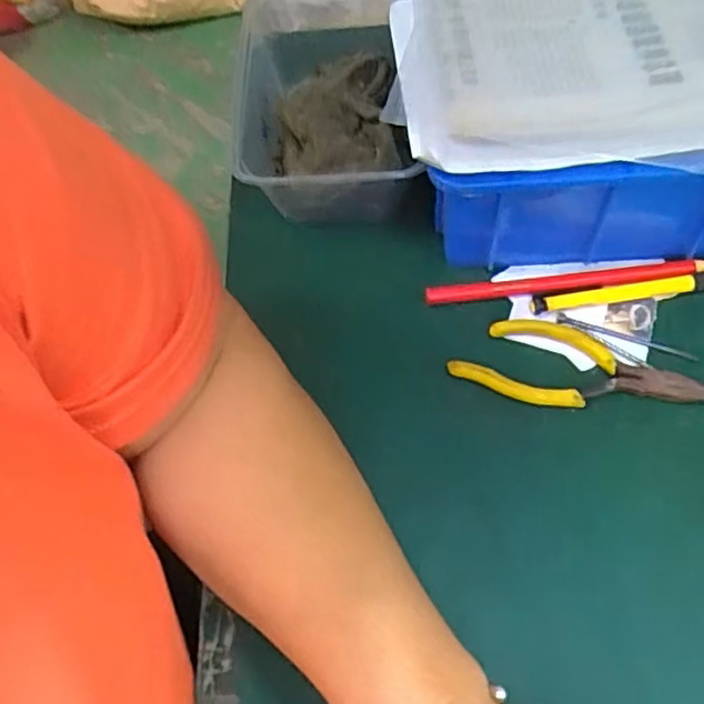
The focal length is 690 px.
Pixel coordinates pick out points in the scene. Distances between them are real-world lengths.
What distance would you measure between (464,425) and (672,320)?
128 mm

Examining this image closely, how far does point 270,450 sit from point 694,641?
8.35 inches

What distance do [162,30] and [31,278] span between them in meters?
2.062

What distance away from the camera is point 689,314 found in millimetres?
373

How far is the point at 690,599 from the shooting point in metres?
0.319

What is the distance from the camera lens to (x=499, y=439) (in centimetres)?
35.7

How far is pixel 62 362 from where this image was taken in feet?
0.698

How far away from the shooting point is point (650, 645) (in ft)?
1.035

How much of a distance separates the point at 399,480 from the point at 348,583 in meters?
0.100

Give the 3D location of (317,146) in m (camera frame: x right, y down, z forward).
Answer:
(-0.021, -0.122, 0.411)

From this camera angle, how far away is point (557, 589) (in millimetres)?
329

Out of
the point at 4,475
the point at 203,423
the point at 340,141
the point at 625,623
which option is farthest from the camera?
the point at 340,141

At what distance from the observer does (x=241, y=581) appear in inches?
10.71

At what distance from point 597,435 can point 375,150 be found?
0.643 ft

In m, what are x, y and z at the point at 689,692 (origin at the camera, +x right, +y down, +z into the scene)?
(0.150, 0.152, 0.306)

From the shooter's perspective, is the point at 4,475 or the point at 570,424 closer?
the point at 4,475

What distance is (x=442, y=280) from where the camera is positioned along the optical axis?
1.299 ft

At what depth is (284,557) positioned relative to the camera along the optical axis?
26.7 cm

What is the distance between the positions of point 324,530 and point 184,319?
0.099 metres

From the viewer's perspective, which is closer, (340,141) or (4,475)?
(4,475)

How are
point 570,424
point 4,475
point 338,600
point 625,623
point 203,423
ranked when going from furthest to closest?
point 570,424 > point 625,623 > point 203,423 > point 338,600 > point 4,475

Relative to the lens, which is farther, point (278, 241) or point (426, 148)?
point (278, 241)

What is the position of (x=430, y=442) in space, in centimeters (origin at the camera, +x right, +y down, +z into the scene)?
(4.1, 4.7, 36.2)
